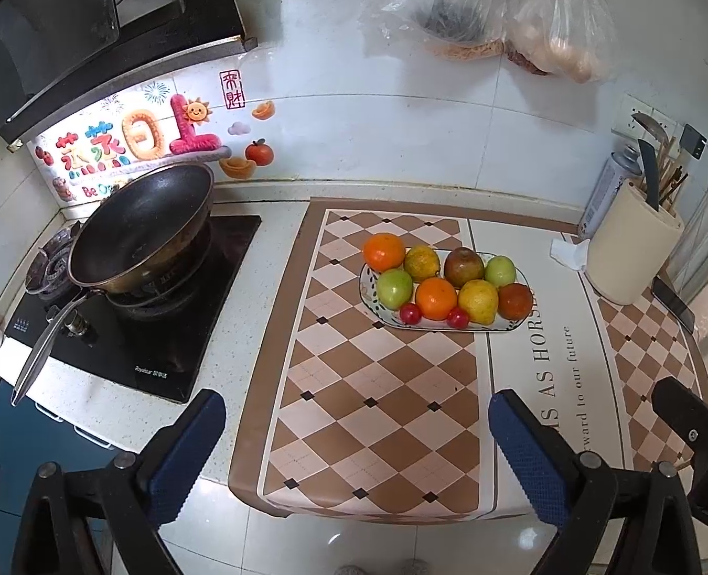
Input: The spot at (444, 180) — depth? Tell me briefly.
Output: 61.5 cm or so.
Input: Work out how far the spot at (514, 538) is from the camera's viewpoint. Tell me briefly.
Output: I'd say 78.5 cm.
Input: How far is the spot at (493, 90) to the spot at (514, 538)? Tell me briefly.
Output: approx 133.3 cm
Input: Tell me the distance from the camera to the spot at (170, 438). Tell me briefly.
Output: I'd say 7.6 cm.
